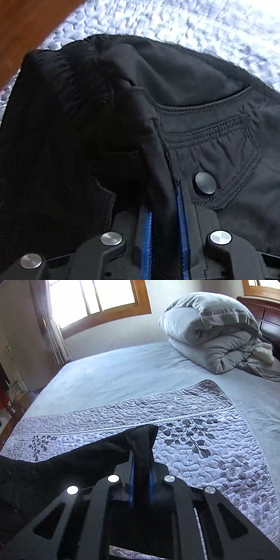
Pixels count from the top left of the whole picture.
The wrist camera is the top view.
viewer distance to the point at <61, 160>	5.2 inches.
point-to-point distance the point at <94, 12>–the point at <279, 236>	18.3 inches.
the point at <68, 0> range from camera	53.9 inches.
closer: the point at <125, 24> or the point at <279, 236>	The point at <279, 236>.
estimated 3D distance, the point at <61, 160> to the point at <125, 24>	14.4 inches.
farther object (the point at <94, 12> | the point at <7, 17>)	The point at <7, 17>.
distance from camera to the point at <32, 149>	5.4 inches.
